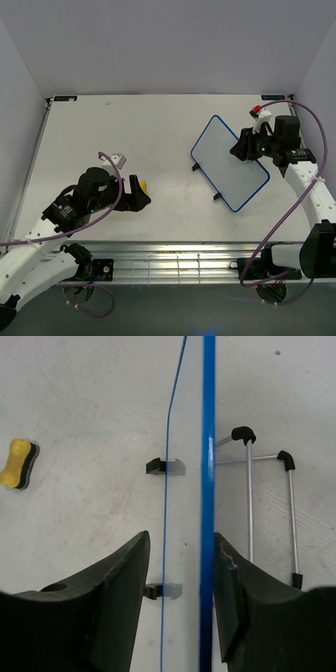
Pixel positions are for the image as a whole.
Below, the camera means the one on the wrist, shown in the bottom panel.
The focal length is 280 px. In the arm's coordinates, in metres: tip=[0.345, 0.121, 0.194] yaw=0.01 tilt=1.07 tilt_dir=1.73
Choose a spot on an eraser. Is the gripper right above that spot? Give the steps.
Eraser: at (17, 463)
Going straight down, the gripper lands at: (225, 547)
Gap right in the image ≈ -0.295 m
Gap up in the image ≈ 0.118 m
Image right, in the arm's axes = (cos(yaw), sin(yaw)) = (cos(0.01), sin(0.01)) = (1.000, 0.010)
Image up, in the arm's axes = (-sin(yaw), cos(yaw)) = (-0.010, 1.000)
Move = gap right × image right + gap up × image up = -0.295 × (1.000, 0.010) + 0.118 × (-0.010, 1.000) = (-0.296, 0.115) m
New position = tip + move = (0.345, 0.121) + (-0.296, 0.115) = (0.049, 0.236) m
Length of the move = √((-0.296)² + 0.115²) = 0.318 m
Lined up (within 0.02 m)? 0.318 ≥ 0.02, so no
